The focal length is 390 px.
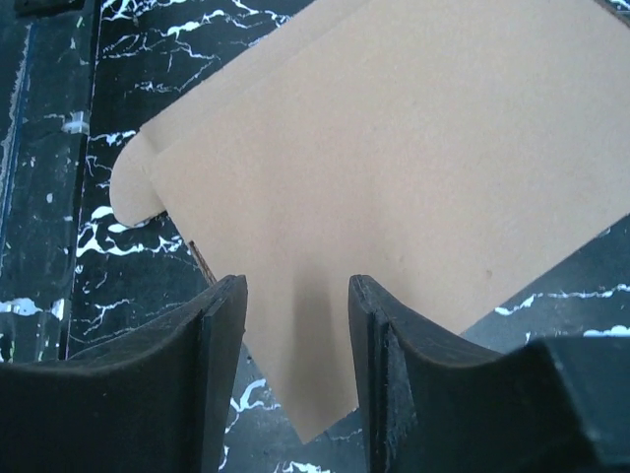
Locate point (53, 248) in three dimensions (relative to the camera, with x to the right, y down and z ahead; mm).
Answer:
(-210, 7, 308)

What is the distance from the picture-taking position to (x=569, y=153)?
0.620 ft

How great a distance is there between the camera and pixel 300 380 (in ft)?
0.615

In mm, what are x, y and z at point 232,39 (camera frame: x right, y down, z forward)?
(-69, -166, 319)

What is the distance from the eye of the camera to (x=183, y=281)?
0.278 meters

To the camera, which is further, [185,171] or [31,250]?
[31,250]

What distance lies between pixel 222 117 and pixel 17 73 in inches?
10.48

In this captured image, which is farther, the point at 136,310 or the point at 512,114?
the point at 136,310

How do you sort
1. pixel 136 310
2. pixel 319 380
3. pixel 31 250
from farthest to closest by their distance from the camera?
1. pixel 31 250
2. pixel 136 310
3. pixel 319 380

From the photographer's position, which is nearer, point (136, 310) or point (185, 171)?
point (185, 171)

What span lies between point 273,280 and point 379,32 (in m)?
0.155

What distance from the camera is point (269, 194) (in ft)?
0.699

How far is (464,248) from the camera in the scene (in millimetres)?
188

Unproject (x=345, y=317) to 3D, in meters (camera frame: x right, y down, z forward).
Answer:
(0.014, 0.038, 0.191)

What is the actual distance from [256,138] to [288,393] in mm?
139

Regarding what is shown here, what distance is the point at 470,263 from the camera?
186 millimetres

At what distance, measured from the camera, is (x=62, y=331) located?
0.948ft

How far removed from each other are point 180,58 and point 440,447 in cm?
35.0

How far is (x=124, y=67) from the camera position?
0.334 meters

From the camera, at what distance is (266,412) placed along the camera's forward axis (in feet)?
0.811

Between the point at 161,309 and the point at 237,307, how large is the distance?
165 mm

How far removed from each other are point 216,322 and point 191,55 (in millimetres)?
290

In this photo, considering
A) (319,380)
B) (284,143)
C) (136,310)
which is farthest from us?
(136,310)
